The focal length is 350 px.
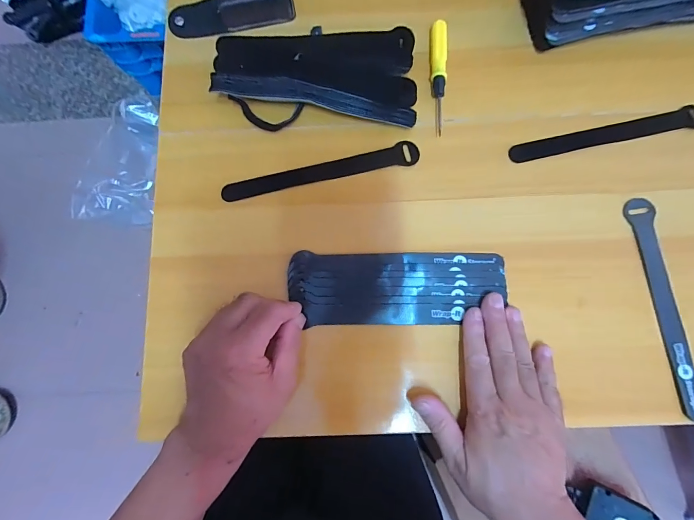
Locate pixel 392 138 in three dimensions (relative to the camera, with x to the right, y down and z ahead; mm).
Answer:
(46, -123, 351)

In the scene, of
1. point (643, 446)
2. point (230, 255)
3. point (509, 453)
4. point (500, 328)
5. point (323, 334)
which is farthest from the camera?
point (643, 446)

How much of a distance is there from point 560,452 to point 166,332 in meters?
0.354

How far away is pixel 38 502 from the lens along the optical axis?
3.008 feet

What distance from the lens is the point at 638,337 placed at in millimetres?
313

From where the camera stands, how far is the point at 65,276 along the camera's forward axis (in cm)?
96.9

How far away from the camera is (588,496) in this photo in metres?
0.502

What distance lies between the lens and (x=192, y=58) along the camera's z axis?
1.157 feet

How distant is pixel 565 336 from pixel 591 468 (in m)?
0.391

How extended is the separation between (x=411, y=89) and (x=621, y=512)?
0.621 meters

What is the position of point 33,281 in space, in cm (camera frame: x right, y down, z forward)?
(-81.9, 5.7, 90.1)

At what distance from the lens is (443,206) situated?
34.2 cm

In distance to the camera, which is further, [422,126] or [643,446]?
[643,446]

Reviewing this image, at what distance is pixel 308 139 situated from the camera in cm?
35.6

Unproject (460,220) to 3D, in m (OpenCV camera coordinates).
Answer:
(0.112, -0.039, 0.340)

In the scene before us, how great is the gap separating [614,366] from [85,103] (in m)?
1.243

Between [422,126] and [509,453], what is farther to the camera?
[422,126]

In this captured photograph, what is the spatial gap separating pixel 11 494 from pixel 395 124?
129.4 cm

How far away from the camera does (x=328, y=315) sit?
32.4 centimetres

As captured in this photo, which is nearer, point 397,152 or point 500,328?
point 500,328

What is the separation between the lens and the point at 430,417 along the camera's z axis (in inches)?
11.34

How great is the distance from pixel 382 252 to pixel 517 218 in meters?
0.138

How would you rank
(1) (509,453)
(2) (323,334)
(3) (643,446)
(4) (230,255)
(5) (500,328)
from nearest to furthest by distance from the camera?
(1) (509,453)
(5) (500,328)
(4) (230,255)
(2) (323,334)
(3) (643,446)
